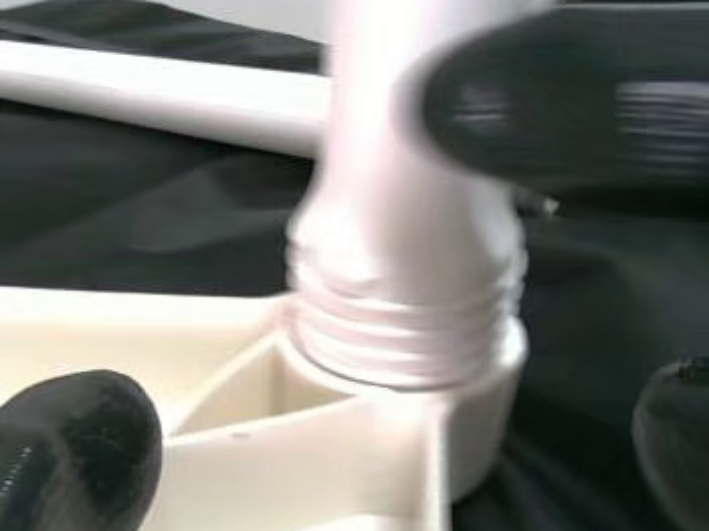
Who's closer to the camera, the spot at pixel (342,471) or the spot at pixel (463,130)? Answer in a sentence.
I'd say the spot at pixel (463,130).
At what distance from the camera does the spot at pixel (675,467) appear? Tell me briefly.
8.8 cm.
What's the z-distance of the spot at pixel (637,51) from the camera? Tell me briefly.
Roughly 9.2 cm.
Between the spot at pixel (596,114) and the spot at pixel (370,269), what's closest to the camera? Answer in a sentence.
The spot at pixel (596,114) is in front.
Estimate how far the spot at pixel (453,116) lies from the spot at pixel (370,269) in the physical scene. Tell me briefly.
Around 4.2 cm.
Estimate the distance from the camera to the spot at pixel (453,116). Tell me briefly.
Close to 10.8 cm.
